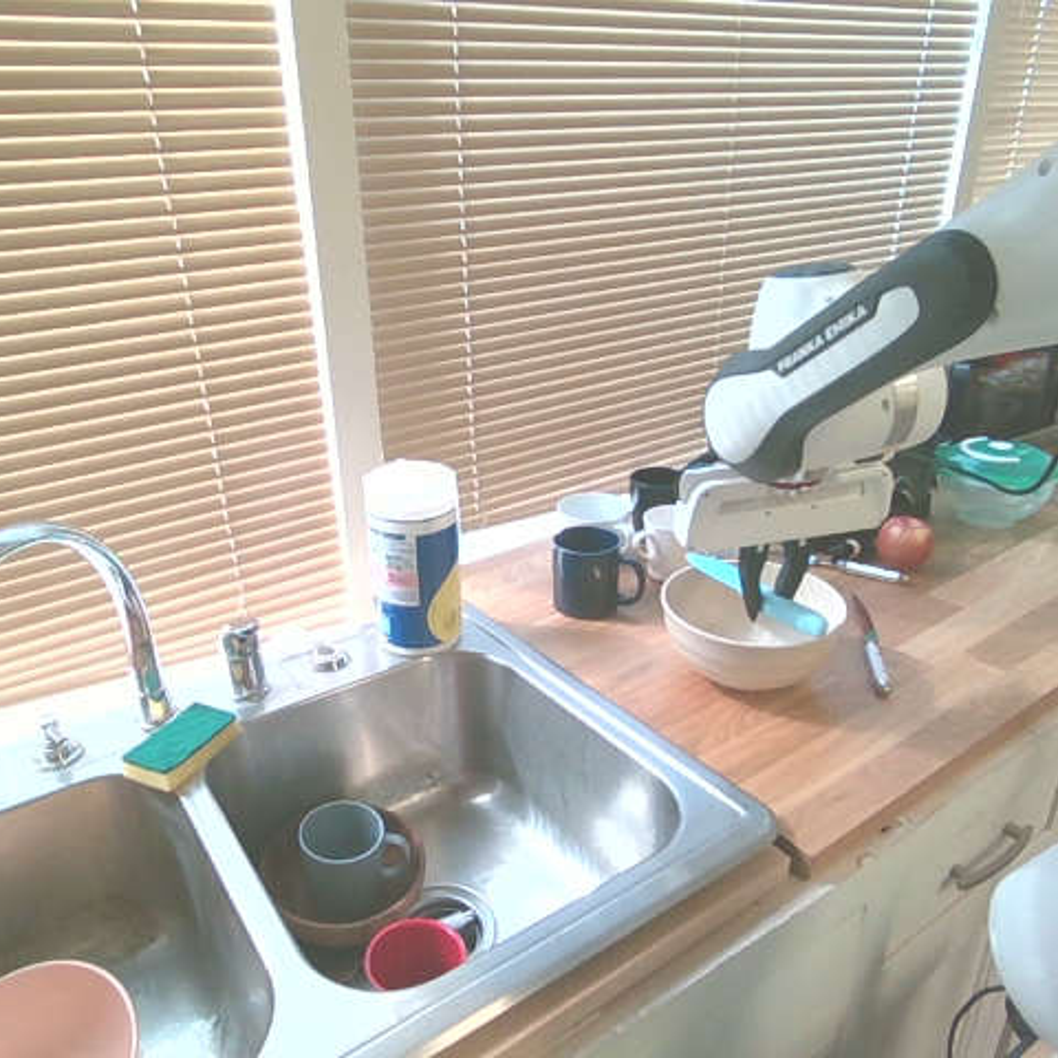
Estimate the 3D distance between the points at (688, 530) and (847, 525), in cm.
15.3
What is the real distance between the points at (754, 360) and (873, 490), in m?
0.270
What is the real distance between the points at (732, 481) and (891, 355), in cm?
28.1
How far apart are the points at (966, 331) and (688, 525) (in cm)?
34.7
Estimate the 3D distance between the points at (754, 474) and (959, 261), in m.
0.210
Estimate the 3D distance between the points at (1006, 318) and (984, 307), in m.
0.013
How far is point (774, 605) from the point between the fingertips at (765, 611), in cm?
1.1
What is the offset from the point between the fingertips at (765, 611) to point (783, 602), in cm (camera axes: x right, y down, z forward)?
1.1, -1.0, -1.8
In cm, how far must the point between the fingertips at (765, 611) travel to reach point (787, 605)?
2.4
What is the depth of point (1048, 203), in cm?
43.7
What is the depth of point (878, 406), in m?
0.624
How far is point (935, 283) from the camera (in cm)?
47.4
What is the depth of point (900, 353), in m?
0.502
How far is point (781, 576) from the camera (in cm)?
85.8
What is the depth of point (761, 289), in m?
0.717
